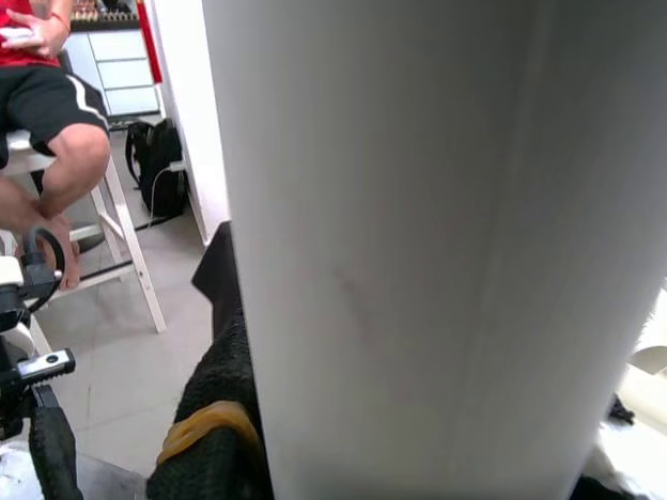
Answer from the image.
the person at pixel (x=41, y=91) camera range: 1.000 m
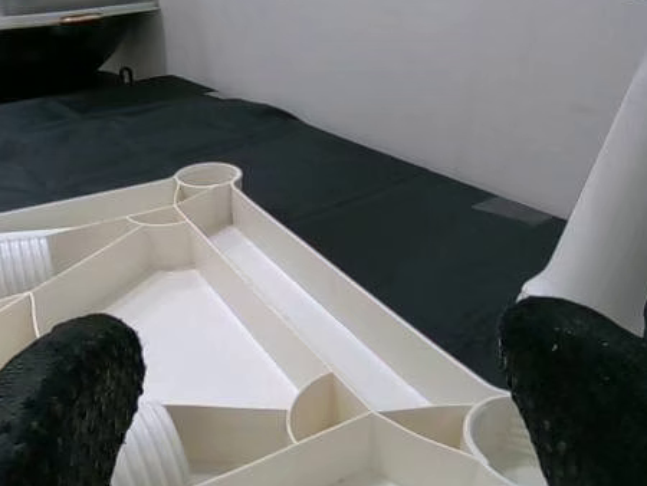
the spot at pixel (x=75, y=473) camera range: 0.070 m
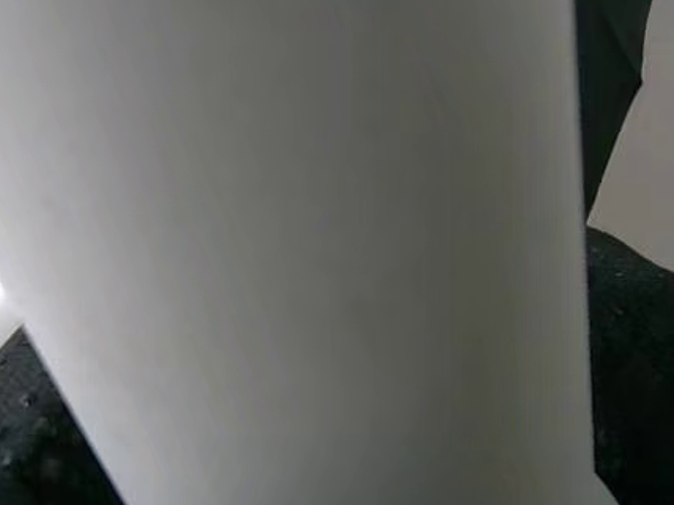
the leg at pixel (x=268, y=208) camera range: 0.052 m
